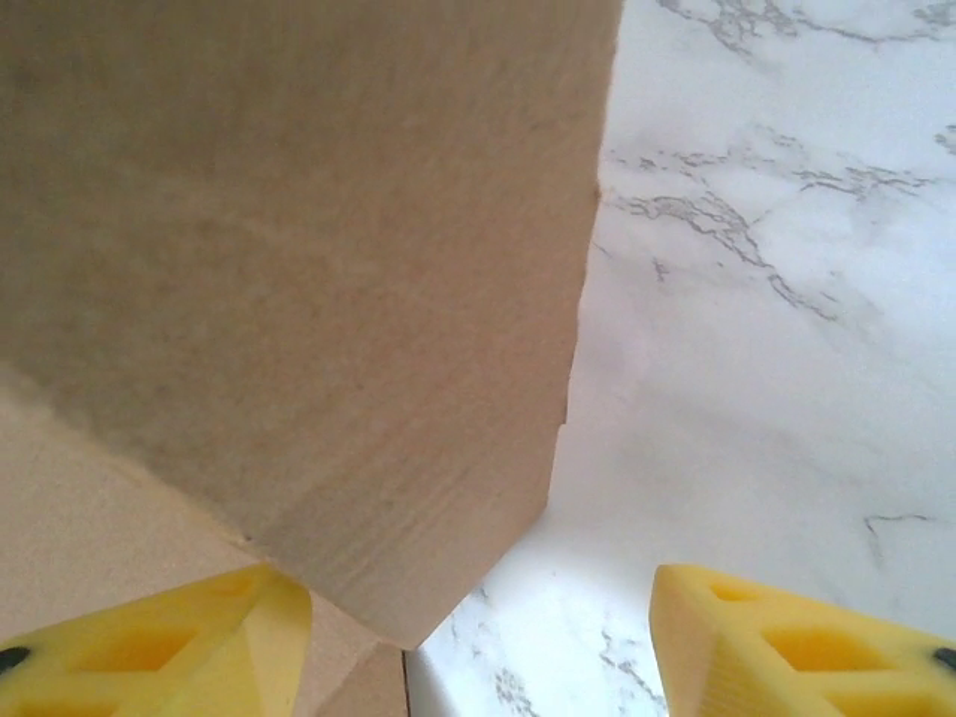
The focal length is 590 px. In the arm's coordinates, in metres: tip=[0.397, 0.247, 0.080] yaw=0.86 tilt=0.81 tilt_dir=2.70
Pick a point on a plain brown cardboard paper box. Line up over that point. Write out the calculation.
Plain brown cardboard paper box: at (91, 538)
Spot straight below the gripper: (550, 585)
Error right in the picture ≈ -0.155 m
Error up in the picture ≈ 0.013 m
Picture right, in the arm's axes = (cos(yaw), sin(yaw)) = (cos(0.86), sin(0.86)) = (0.652, 0.758)
Picture up, in the arm's axes = (-sin(yaw), cos(yaw)) = (-0.758, 0.652)
Move = error right · picture right + error up · picture up = -0.155 · (0.652, 0.758) + 0.013 · (-0.758, 0.652) = (-0.111, -0.109) m
Goal = tip + move = (0.397, 0.247) + (-0.111, -0.109) = (0.286, 0.138) m
Distance to move = √((-0.111)² + (-0.109)²) = 0.156 m
Lined up already (within 0.02 m)? 0.156 ≥ 0.02, so no
